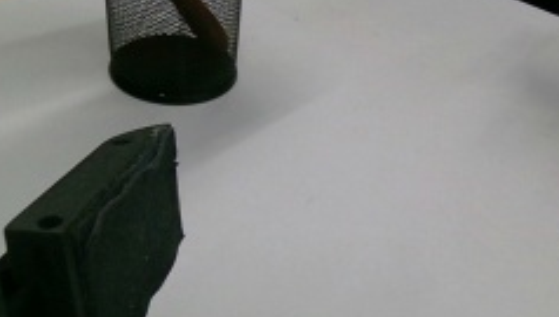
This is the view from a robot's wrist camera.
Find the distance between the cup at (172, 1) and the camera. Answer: approx. 28.3 centimetres
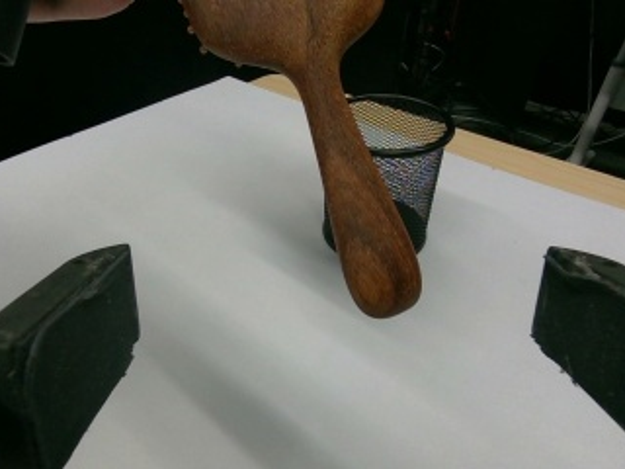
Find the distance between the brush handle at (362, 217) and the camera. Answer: approx. 16.0 centimetres
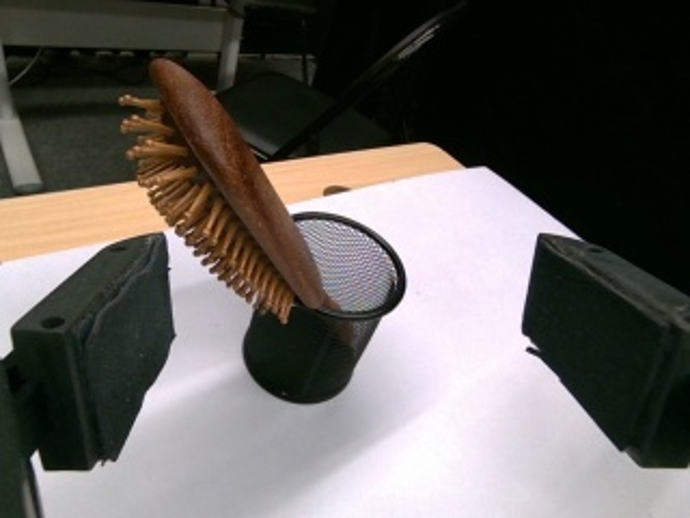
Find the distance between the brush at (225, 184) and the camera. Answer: approx. 15.0 centimetres
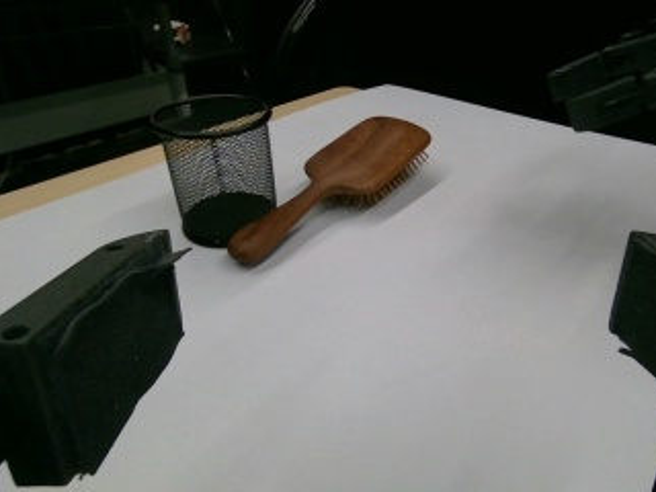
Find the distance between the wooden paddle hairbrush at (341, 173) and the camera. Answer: approx. 39.0 centimetres
